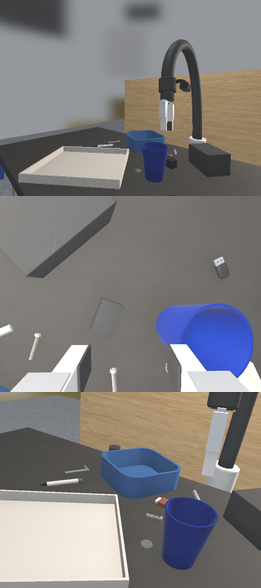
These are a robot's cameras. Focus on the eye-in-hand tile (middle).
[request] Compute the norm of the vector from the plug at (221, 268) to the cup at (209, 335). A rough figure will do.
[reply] Around 4 in.
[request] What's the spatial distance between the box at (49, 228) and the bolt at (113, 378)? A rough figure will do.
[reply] Around 8 in.
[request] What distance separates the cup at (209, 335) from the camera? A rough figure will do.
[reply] Around 10 in.
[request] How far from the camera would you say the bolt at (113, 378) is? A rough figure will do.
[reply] Around 11 in.
